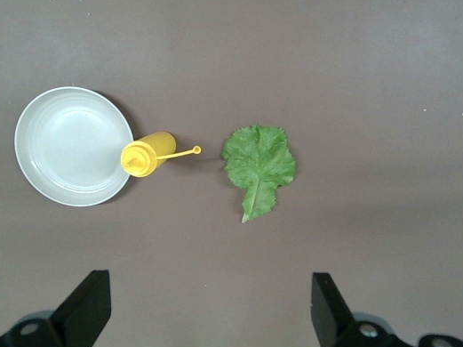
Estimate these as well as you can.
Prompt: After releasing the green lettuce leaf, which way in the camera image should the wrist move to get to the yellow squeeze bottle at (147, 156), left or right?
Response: left

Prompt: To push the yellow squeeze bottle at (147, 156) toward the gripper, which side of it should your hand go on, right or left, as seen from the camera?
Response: left

